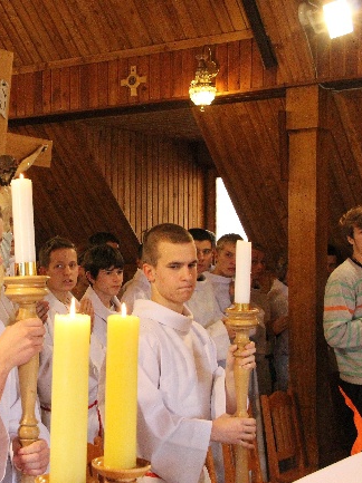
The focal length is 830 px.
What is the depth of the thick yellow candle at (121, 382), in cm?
110.6
